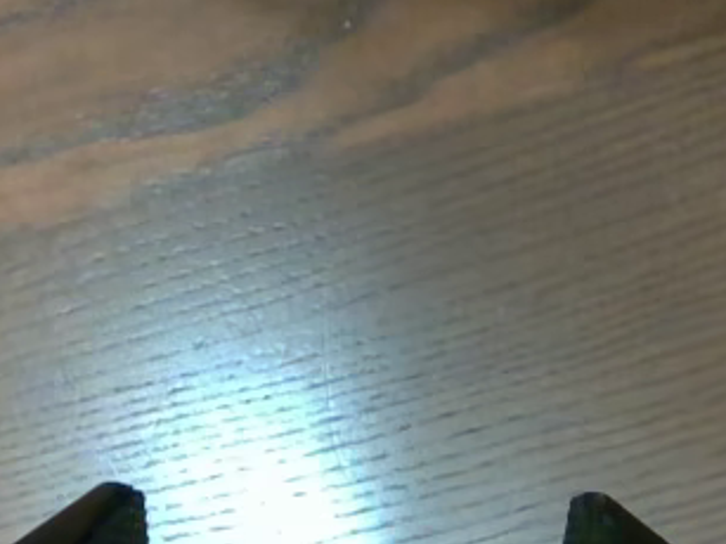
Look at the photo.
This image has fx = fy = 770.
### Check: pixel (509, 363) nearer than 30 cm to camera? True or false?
true

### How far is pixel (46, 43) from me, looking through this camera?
Looks like 17.7 cm.

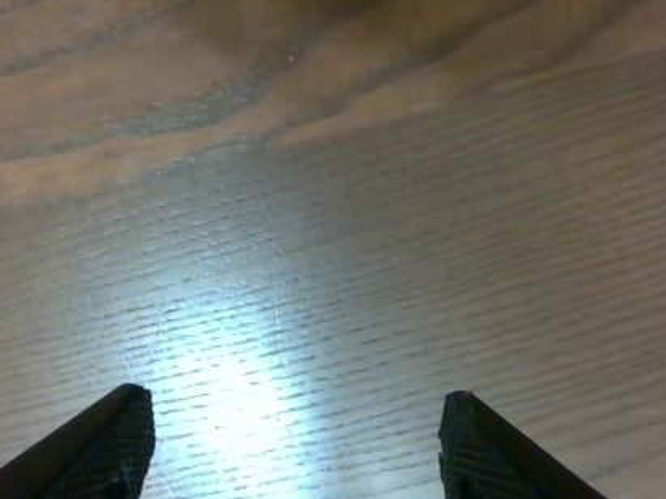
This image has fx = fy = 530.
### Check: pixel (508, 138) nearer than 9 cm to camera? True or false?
false

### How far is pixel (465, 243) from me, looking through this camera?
Looks like 19.4 cm.

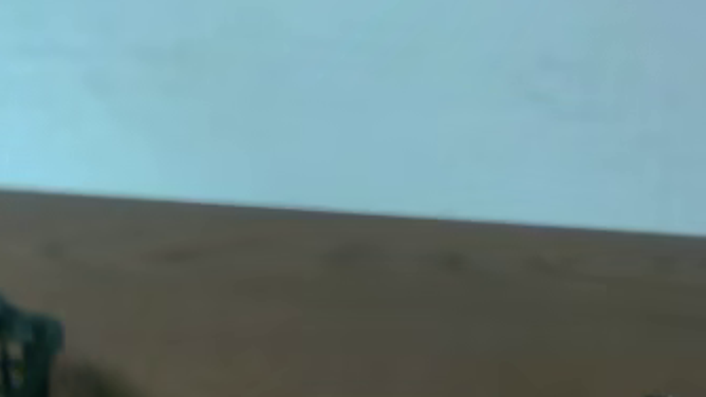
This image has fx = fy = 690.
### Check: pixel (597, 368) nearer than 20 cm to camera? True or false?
false

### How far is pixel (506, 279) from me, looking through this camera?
Looks like 55.9 cm.

